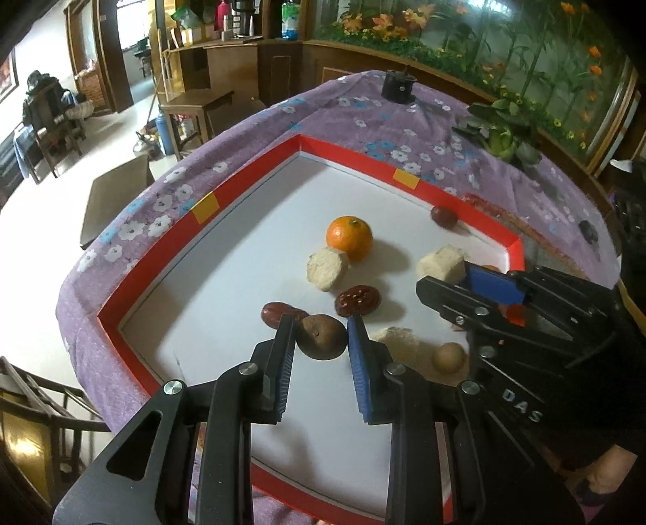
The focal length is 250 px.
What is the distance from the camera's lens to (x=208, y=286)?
167 mm

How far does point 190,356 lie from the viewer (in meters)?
0.138

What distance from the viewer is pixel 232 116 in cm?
110.8

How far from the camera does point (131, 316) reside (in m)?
0.146

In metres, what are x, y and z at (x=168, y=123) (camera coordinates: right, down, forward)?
(-0.884, -0.816, 1.082)

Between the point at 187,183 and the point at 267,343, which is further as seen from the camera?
the point at 187,183

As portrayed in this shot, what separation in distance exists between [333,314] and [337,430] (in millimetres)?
75

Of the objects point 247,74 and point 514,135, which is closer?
point 514,135

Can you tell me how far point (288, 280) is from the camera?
17.5cm

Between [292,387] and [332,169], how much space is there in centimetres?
21.2

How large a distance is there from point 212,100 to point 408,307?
1343mm

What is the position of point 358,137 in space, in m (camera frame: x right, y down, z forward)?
(0.053, -0.172, 0.306)

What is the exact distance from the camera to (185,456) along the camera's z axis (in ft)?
0.156

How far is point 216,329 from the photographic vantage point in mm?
151

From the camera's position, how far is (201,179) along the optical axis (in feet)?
0.754

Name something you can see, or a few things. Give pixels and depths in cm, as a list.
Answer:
- purple flowered cloth [363, 125]: 32.8 cm
- whole orange [349, 238]: 16.6 cm
- small tan round fruit [447, 356]: 12.9 cm
- round brown fruit [322, 342]: 11.3 cm
- red-rimmed tray [226, 202]: 20.3 cm
- pale chunk [327, 269]: 15.6 cm

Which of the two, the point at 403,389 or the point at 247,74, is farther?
the point at 247,74

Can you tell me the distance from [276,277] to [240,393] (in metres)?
0.113
